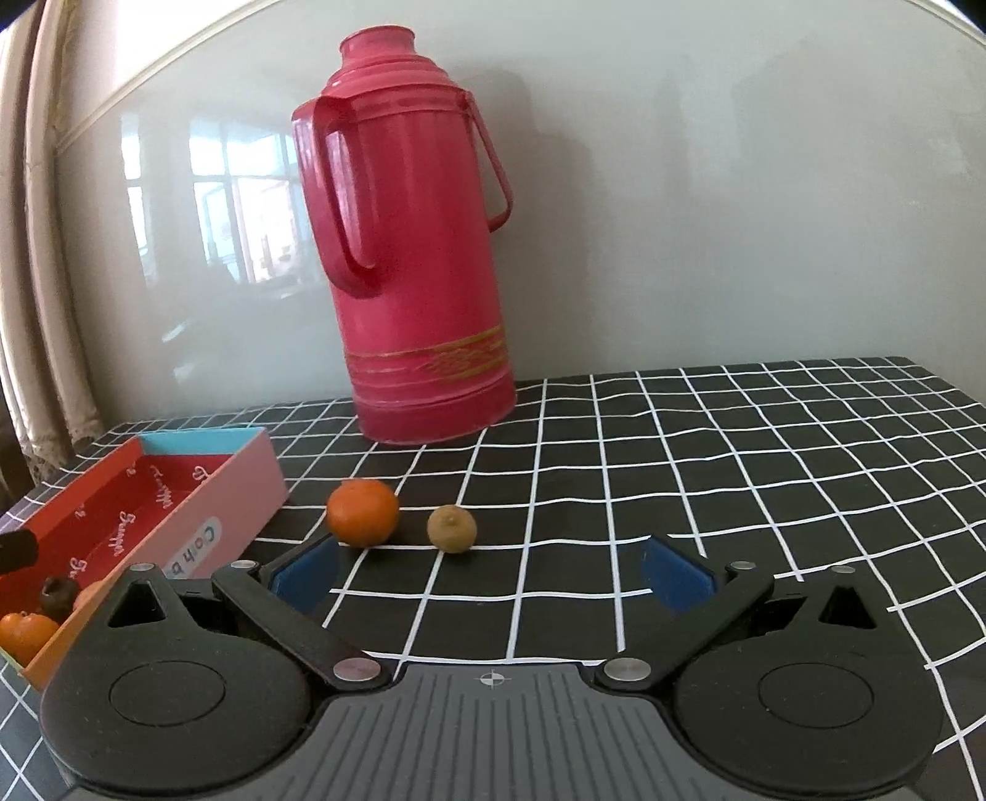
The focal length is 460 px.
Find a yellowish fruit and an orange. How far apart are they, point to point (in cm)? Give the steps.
Yellowish fruit: pixel (450, 524), depth: about 23.9 cm
Orange: pixel (361, 510), depth: about 24.6 cm
Offset across the image: about 5.0 cm
Depth offset = 24.6 - 23.9 = 0.7 cm
Straight-line distance = sqrt(offset across the image^2 + depth offset^2) = sqrt(5.0^2 + 0.7^2) = 5.0 cm
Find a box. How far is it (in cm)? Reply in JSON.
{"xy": [176, 518], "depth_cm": 20.7}
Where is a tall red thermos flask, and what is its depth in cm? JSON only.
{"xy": [388, 165], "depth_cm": 29.0}
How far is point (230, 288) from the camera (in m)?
0.508
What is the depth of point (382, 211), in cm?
30.3
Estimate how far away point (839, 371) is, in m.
0.384
